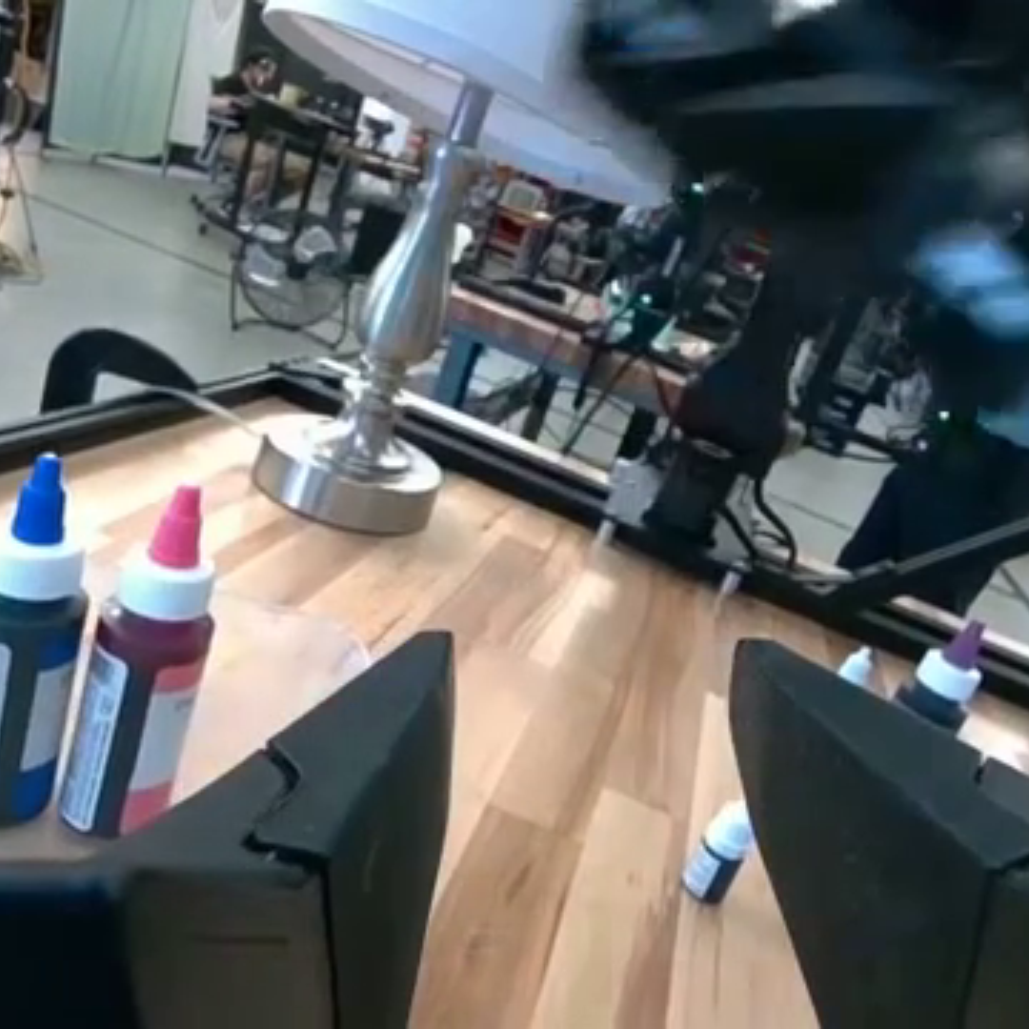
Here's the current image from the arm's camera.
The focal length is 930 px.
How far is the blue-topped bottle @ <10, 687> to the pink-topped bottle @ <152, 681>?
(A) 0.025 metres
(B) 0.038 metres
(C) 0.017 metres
(B) 0.038 metres
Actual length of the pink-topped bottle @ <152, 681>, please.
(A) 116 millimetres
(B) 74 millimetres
(A) 116 millimetres
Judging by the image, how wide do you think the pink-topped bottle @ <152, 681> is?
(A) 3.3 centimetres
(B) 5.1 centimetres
(A) 3.3 centimetres
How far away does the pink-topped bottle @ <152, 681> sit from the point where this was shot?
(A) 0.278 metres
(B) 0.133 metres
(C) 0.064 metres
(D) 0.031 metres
(A) 0.278 metres
